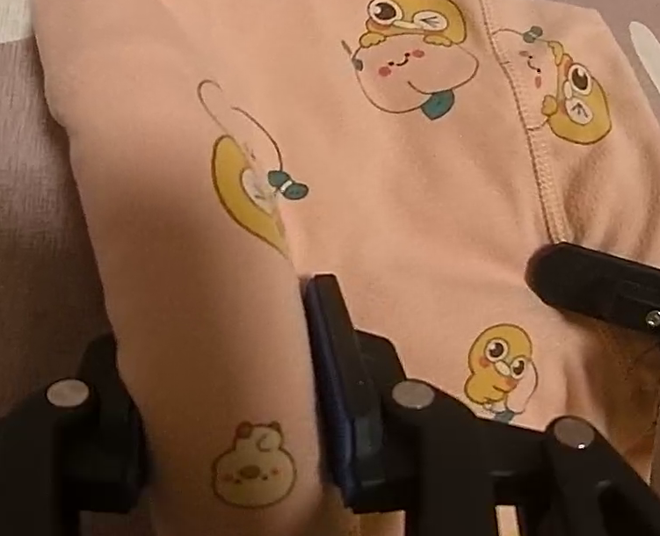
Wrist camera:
what's the real distance the peach baby garment at (333, 128) to the point at (382, 344)
Tell me briefly.

Around 0.061 meters.

depth from camera for the point at (376, 54)
Tell me briefly.

Maybe 0.146 meters.

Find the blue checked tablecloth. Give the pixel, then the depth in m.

I can't see the blue checked tablecloth here.

